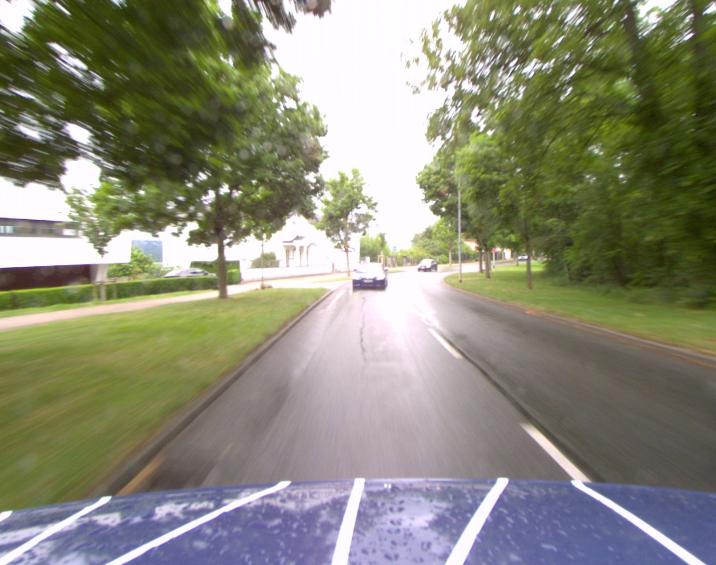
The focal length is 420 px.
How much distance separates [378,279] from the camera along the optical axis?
24458mm

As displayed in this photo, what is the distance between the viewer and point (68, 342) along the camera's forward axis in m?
8.01

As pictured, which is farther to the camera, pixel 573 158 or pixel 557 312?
pixel 573 158

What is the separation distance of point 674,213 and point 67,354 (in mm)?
12645

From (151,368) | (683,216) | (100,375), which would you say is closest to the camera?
(100,375)

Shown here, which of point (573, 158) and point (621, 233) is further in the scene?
point (621, 233)

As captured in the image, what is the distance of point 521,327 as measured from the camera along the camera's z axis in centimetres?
1029

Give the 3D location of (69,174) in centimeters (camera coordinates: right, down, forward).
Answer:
(-404, -152, 590)

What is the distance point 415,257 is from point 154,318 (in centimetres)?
5783

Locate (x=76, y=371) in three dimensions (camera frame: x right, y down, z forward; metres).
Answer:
(-3.77, 1.18, 5.75)

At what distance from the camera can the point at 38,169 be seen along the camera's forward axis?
22.0ft

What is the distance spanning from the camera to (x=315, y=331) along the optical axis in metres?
10.1

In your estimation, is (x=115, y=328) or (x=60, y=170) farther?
(x=115, y=328)

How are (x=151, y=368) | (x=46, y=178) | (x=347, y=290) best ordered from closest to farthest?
(x=151, y=368), (x=46, y=178), (x=347, y=290)

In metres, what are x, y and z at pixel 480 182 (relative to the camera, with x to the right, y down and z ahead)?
(5.95, -4.82, 20.23)

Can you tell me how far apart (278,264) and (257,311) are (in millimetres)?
31063

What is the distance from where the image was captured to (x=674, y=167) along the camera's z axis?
9.75 m

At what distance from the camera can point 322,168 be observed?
15.1 meters

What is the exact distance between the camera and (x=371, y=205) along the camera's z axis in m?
36.6

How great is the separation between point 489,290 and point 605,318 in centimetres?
1083

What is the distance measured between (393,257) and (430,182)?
32125 millimetres

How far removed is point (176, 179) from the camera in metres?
6.35

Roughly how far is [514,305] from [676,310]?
14.5 feet
